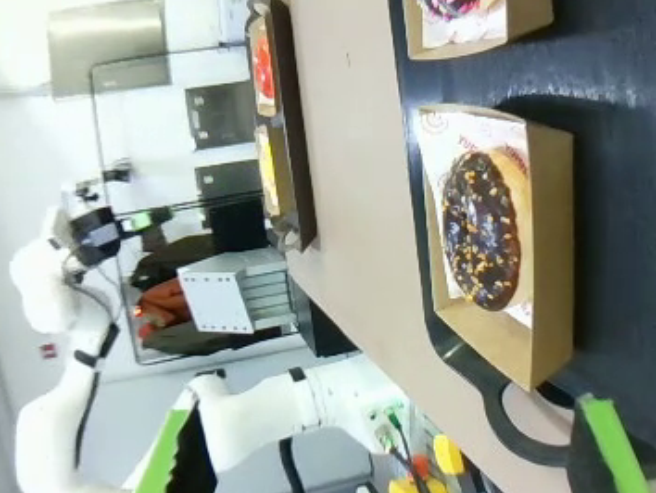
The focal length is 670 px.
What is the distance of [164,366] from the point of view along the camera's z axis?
4.47m

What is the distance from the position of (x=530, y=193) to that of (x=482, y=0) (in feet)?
0.33

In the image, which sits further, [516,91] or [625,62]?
[516,91]

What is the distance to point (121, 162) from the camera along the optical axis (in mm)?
4138

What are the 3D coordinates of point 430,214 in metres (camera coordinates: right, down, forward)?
(0.072, -0.023, 0.470)

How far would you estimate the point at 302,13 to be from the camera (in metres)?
0.83

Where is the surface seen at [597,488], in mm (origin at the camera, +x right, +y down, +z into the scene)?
(47, 43, 106)

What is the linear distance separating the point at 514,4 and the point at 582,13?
0.03 metres

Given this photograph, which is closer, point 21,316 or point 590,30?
point 590,30

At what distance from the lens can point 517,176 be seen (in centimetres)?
32.6

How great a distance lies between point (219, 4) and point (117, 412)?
282.5 centimetres

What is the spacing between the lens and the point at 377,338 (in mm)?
764

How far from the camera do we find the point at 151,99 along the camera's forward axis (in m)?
4.13

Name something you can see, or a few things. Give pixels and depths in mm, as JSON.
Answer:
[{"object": "chocolate donut", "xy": [482, 230], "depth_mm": 369}, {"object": "box", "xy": [543, 254], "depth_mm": 326}]

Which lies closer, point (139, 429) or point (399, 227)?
point (399, 227)

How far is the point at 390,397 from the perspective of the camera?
113.4 cm

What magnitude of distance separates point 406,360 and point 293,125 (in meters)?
0.41

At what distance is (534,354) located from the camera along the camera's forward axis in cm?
33.9
